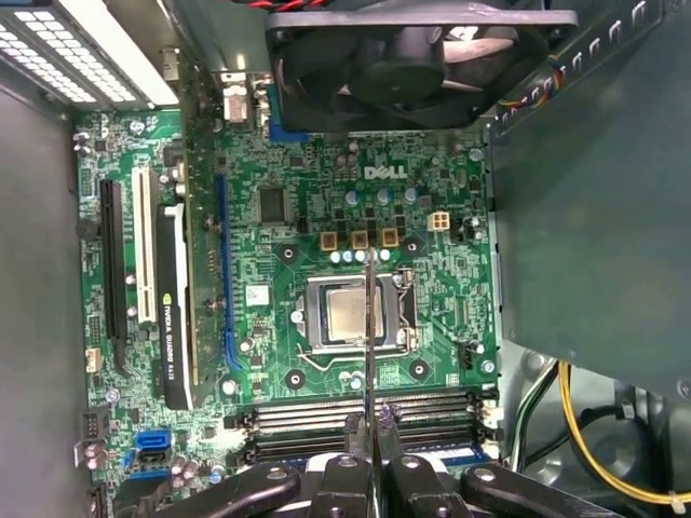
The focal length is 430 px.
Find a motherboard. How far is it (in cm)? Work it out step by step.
Position in the image: (231, 236)
Edges: (83, 291), (491, 291)
Apparent span = 491 - 83 = 408 px
Physical span ≈ 24.3 cm
Distance = focal length * physical span / apparent span = 430 * 24.3 / 408 = 25.6 cm
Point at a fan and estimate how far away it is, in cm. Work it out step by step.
Position in the image: (390, 65)
Edges: (273, 68), (542, 61)
Apparent span = sqrt((542 - 273)^2 + (68 - 61)^2) = 269 px
Physical span ≈ 9.4 cm
Distance = focal length * physical span / apparent span = 430 * 9.4 / 269 = 15.0 cm
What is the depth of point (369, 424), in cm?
13.9
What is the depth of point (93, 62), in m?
0.194
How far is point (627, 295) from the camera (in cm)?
16.4
